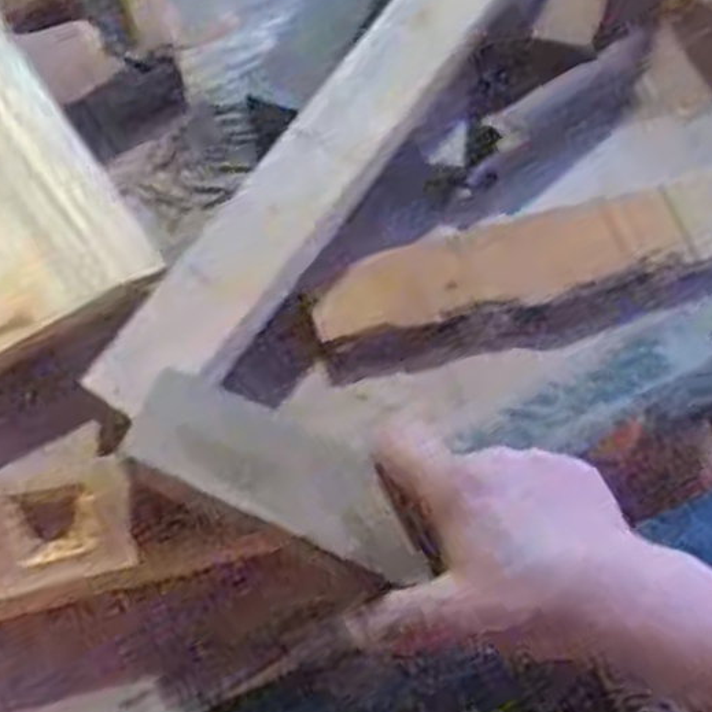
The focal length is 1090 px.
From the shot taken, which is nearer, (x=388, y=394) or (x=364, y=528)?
(x=364, y=528)

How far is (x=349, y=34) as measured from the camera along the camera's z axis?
1.962 feet

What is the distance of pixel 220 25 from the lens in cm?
65.5

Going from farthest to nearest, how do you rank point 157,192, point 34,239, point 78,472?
point 157,192 → point 34,239 → point 78,472

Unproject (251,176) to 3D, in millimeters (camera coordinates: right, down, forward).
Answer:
(-52, -90, 542)

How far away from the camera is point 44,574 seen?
45.6cm

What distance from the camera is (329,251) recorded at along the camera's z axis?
527mm

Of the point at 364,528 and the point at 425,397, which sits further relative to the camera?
the point at 425,397

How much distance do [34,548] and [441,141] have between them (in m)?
0.280

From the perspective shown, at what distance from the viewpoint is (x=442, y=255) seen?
54.5 centimetres

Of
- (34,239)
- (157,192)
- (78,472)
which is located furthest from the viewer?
(157,192)

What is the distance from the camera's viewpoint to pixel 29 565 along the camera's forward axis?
456mm

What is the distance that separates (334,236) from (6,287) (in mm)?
155

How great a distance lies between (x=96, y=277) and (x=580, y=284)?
0.233 meters

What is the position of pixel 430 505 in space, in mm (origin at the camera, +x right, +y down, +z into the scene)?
(28, 56, 410)

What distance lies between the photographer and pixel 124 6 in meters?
0.623

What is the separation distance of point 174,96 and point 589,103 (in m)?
0.227

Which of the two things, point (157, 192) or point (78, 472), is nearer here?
point (78, 472)

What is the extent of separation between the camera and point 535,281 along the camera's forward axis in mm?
534

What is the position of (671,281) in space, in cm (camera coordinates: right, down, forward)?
(15.6, -3.7, 53.3)

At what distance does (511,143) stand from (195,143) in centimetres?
17.0

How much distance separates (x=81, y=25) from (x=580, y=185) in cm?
29.2

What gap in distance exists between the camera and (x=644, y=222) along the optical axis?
1.775 ft
